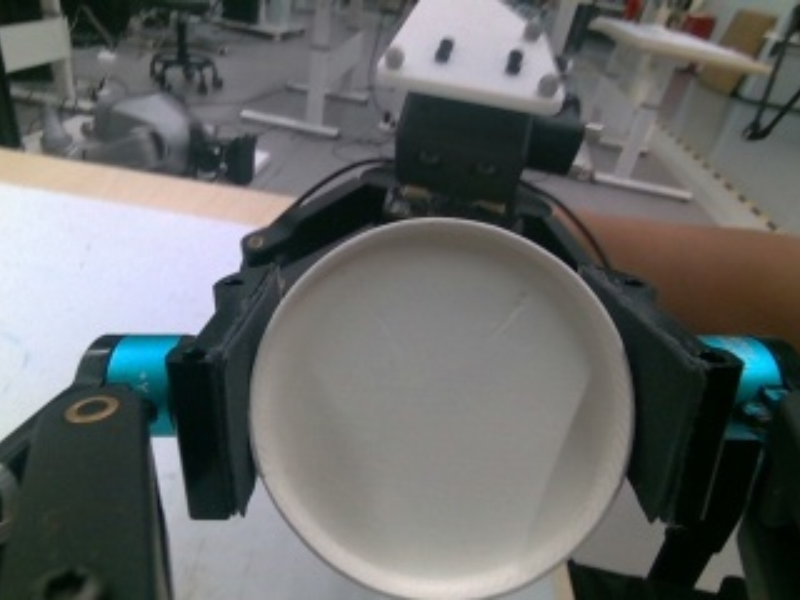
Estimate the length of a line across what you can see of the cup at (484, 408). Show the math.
Actual size ~ 5.8 cm
Opposite edges: (251, 408), (633, 408)
Size in the image = 633 - 251 = 382 px
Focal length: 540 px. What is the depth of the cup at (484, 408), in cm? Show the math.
Distance = focal length * actual size / size in the image = 540 * 5.8 / 382 = 8.2 cm
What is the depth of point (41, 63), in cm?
220.4
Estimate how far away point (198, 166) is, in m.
1.936
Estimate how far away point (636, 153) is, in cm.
280.7
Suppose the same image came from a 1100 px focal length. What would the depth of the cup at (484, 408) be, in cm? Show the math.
Distance = focal length * actual size / size in the image = 1100 * 5.8 / 382 = 16.7 cm
